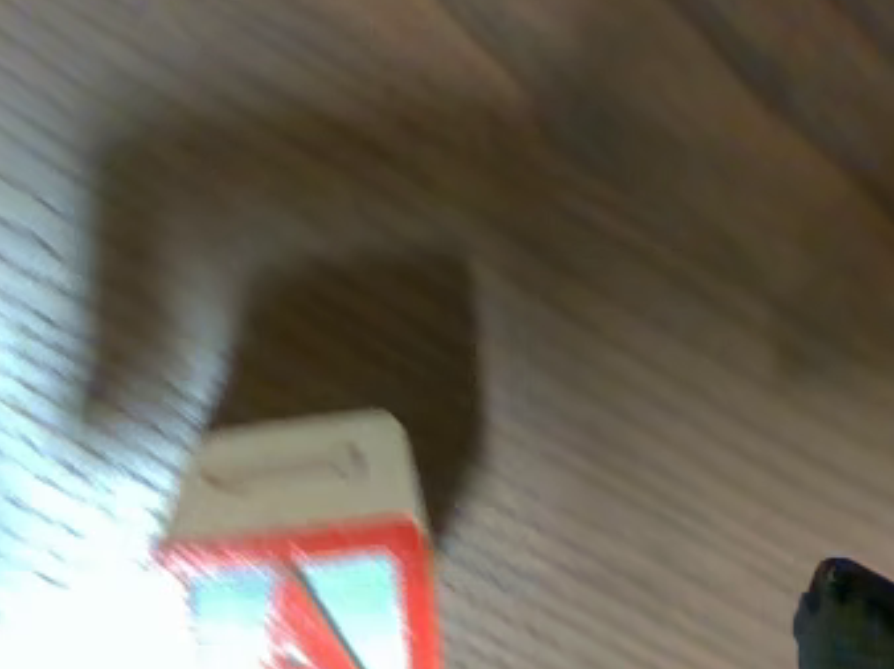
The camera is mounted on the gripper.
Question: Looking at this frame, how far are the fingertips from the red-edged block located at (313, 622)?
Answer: 6 mm.

